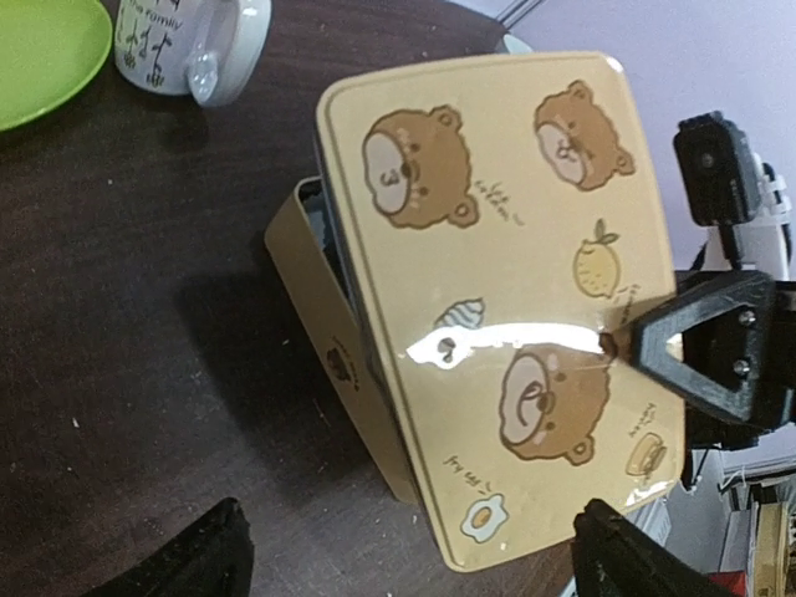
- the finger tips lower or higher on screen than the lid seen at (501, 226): Lower
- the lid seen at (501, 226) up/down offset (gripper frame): Up: 58 mm
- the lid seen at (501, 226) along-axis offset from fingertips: 66 mm
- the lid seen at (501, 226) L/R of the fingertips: Right
